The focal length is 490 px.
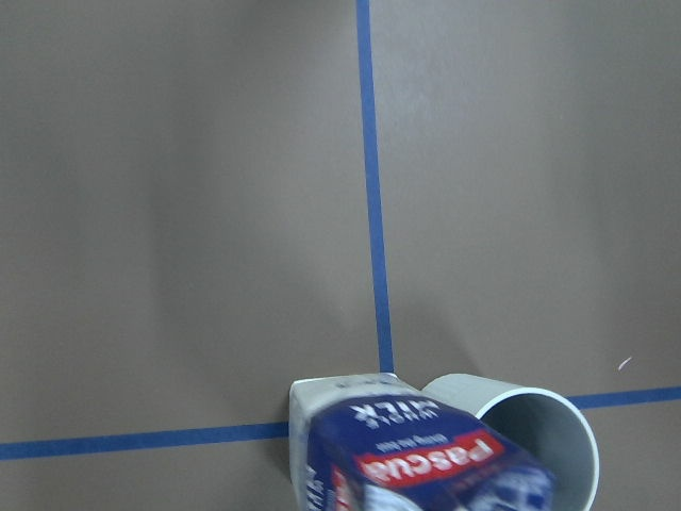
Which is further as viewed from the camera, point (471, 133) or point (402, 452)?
point (471, 133)

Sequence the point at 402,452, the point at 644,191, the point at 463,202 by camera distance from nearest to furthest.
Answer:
the point at 402,452 → the point at 463,202 → the point at 644,191

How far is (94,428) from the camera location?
31.2 centimetres

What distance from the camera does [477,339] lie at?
14.36 inches

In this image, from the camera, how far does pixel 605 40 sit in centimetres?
41.1

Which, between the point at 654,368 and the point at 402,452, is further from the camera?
the point at 654,368

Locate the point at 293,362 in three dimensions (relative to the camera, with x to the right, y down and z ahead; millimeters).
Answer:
(-33, 71, 339)

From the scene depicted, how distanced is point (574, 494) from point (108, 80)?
38.7 centimetres

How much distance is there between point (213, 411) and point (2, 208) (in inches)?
7.41

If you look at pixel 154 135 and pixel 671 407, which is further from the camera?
pixel 671 407

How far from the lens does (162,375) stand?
32.3 cm

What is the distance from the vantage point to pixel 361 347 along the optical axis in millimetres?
349

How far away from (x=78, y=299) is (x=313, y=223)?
16.2 centimetres

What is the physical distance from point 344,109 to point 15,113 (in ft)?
0.722

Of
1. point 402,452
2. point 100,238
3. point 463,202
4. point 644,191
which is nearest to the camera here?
point 402,452

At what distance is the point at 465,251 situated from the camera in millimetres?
370

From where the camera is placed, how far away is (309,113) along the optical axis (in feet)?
1.177

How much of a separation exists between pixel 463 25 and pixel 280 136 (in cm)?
17.3

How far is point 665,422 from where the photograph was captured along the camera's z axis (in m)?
0.386

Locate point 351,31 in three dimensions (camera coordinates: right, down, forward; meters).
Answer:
(0.008, -0.170, 0.371)

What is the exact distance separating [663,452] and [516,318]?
0.160 meters

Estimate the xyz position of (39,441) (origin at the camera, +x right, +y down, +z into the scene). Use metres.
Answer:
(-0.187, 0.114, 0.306)

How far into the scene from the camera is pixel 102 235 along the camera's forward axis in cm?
32.5
